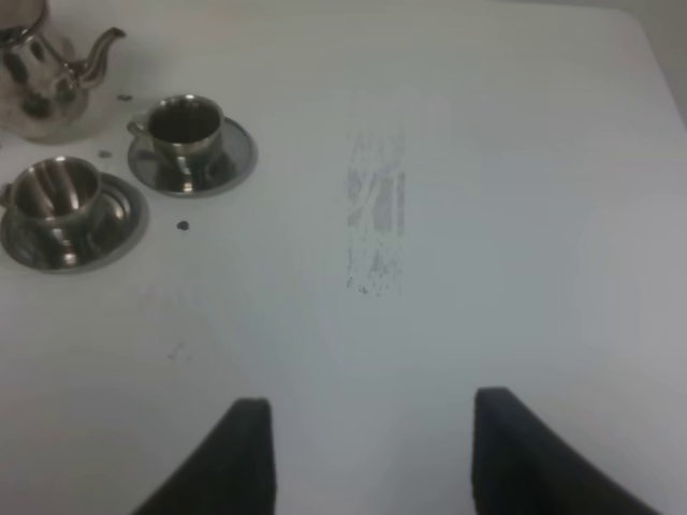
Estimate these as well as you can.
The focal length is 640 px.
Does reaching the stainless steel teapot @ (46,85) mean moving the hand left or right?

left

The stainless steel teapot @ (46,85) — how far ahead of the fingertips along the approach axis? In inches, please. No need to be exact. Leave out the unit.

15

